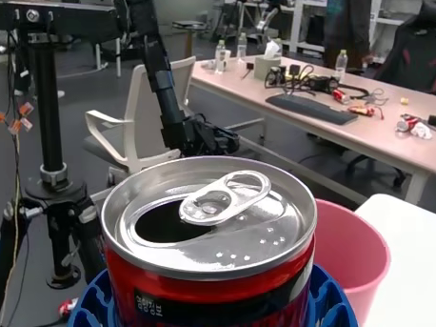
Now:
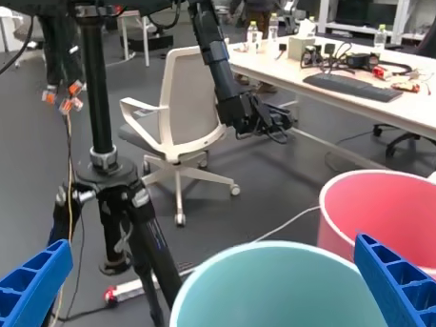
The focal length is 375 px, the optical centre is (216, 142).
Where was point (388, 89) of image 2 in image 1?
[345, 112]
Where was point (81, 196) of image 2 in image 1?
[28, 212]
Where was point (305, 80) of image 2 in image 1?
[267, 100]
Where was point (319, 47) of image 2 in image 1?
[284, 68]
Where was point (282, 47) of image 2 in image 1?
[249, 66]
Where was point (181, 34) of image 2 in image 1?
hidden
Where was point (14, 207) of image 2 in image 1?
out of view
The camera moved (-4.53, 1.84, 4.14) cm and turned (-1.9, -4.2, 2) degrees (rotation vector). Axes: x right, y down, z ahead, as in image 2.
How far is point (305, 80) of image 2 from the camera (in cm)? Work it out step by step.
Same point in image 1: (267, 100)
Lens distortion: small
Corrected for the turn = (267, 100) rotated by (1.9, 4.2, -2) degrees = (294, 84)
Parallax in x = 294 - 305 = -11 px
Pixels from centre = 294 - 216 = 78 px
Depth = (focal length × move right - pixels from centre × move ahead) / parallax = (375 × (-4.53) - 78 × 4.14) / (-11) = (-1698.75 - 322.92) / (-11) = -2021.67 / (-11) = 183.8 cm
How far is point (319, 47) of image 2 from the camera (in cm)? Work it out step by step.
Same point in image 1: (284, 68)
Lens distortion: small
Corrected for the turn = (284, 68) rotated by (1.9, 4.2, -2) degrees = (311, 51)
Parallax in x = 311 - 319 = -8 px, too small to triangulate
Estimated depth ≈ 219.8 cm
